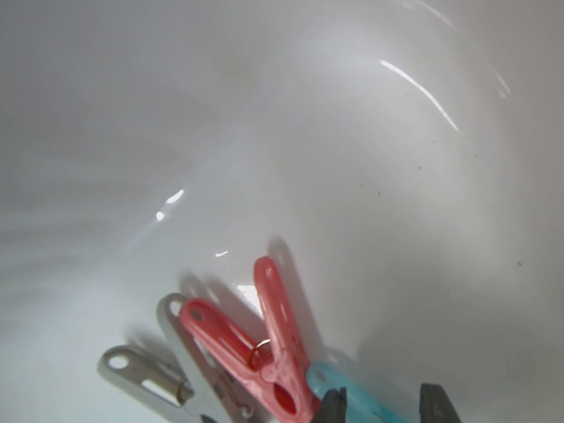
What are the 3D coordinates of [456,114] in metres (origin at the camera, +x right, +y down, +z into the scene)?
(0.055, -0.029, 0.087)

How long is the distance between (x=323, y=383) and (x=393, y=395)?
28 millimetres

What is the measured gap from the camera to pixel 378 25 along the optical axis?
0.086 metres

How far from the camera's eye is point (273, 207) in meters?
0.105

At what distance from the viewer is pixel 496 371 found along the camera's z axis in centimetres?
10.0

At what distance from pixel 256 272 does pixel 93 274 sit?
0.179 feet

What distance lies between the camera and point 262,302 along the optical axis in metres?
0.108

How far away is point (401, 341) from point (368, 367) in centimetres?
1.6

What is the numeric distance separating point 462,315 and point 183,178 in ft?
0.349

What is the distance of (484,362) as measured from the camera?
0.329 ft

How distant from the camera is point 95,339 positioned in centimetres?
12.5

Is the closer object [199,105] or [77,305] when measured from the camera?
[199,105]

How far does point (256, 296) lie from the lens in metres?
0.114

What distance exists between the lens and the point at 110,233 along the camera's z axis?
0.378 feet

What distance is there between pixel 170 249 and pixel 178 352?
0.034 metres

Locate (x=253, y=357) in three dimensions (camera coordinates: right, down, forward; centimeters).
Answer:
(-0.9, 5.0, 11.5)

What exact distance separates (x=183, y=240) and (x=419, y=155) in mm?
83

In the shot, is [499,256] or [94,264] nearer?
[499,256]

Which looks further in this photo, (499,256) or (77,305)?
(77,305)

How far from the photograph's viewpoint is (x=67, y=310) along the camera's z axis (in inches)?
4.87

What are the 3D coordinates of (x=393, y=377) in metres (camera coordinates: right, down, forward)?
(0.043, 0.060, 0.109)
